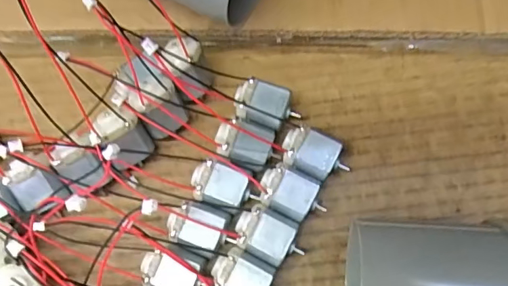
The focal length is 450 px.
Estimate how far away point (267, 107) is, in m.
0.19
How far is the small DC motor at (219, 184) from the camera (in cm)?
19.0
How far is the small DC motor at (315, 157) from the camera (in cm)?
19.3
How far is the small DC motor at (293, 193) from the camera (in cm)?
18.8
